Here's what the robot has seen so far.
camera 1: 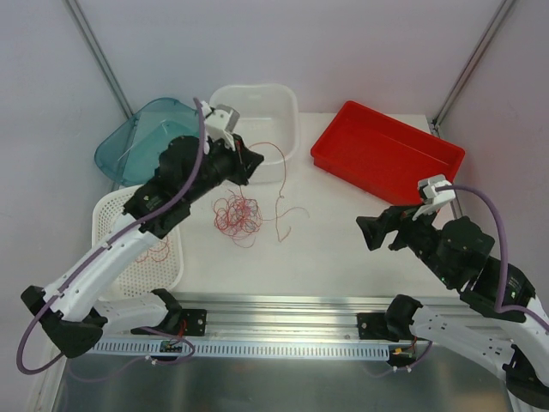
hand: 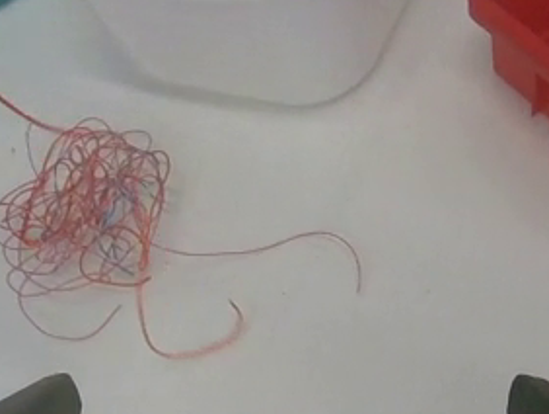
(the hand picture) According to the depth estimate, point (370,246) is 53.1 cm from the camera.
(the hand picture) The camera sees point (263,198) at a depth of 57.6 cm.
